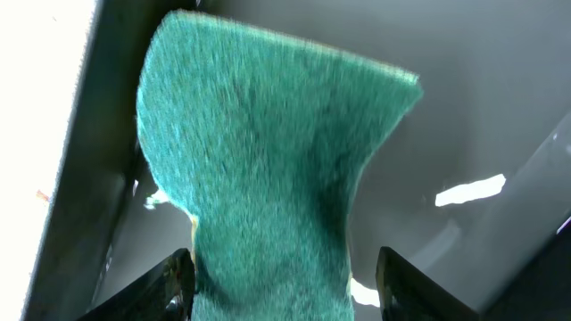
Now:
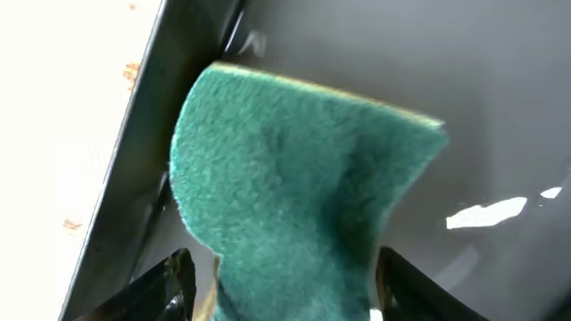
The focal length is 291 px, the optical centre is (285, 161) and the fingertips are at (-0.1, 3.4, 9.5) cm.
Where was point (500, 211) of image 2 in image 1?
[482, 188]
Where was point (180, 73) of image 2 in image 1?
[141, 21]
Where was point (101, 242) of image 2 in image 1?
[69, 206]
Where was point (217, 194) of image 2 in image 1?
[187, 151]
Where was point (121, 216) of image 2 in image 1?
[90, 181]
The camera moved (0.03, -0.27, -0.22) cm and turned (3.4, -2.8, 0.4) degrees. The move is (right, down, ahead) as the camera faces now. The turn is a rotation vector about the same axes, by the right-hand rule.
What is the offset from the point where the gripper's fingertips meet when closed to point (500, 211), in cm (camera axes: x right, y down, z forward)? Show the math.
In image 1: (482, 188)
Lens distortion: small
Without the rotation = (482, 188) rotated by (-3.4, 2.8, -0.4) degrees = (505, 205)
Shift in y = 205 - 211 = -6 px, too small to triangulate
Depth ≈ 11.4 cm
Right of the camera = (x - centre x) × depth / focal length = (500 - 285) × 11.4 / 291 = 8.4 cm
Down from the camera = (y - centre y) × depth / focal length = (211 - 161) × 11.4 / 291 = 2.0 cm
From the fingertips = (right, down, depth) - fingertips = (8.4, 2.0, 11.4) - (-0.1, 3.4, 9.5) = (8.5, -1.4, 1.9) cm
Would the fingertips close on that exact spot? no
